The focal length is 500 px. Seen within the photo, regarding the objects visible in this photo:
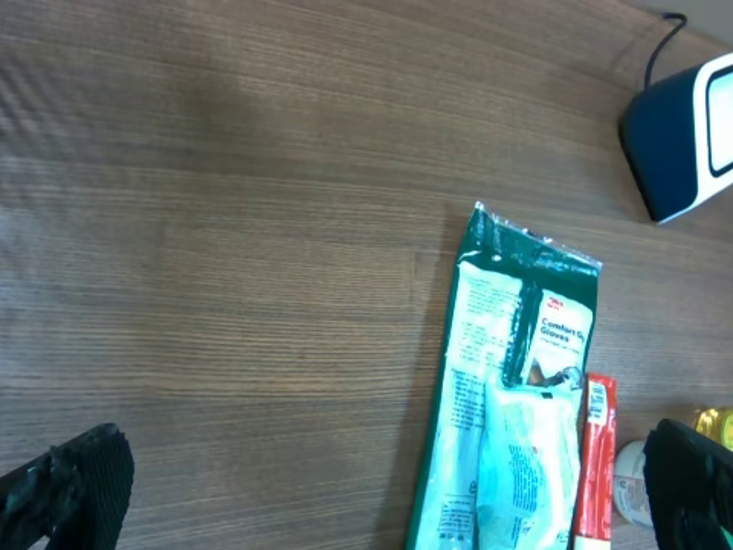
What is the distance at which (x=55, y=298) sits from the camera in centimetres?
27.1

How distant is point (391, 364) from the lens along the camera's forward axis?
333 mm

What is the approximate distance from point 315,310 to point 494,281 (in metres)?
0.131

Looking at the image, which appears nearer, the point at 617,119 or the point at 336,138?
the point at 336,138

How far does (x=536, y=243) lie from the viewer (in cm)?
37.9

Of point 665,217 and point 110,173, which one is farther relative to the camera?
point 665,217

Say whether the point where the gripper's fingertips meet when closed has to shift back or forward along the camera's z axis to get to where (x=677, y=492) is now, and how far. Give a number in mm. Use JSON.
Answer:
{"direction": "back", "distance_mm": 18}

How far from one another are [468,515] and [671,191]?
317 millimetres

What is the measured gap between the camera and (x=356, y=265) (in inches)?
13.19

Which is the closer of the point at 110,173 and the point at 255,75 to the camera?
the point at 110,173

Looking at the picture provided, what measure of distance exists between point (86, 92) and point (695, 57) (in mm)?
562

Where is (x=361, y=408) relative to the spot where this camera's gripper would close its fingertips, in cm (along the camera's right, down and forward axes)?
(-0.7, 5.2, 22.6)

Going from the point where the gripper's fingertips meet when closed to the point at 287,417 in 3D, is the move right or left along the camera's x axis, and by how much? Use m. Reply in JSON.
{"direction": "left", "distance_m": 0.051}

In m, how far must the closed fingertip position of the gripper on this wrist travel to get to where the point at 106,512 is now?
0.050

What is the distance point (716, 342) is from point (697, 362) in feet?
0.117

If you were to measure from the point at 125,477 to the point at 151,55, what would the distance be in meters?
0.288

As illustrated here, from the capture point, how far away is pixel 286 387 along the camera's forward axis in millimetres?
307

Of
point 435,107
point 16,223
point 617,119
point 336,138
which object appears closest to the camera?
point 16,223

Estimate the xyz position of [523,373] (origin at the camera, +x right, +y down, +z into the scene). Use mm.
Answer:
(114, 71, 354)

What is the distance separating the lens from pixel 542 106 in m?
0.416

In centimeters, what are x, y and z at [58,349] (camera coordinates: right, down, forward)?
(-16.3, 3.9, 26.8)

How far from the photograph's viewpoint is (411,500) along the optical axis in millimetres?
324

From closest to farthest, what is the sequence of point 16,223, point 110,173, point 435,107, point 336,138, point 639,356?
point 16,223
point 110,173
point 336,138
point 435,107
point 639,356

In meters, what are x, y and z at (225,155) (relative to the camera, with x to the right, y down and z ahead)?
(-0.088, -0.075, 0.315)

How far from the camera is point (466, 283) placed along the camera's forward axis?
34.9 cm

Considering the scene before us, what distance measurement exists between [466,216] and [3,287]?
0.951 feet

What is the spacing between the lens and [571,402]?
0.337m
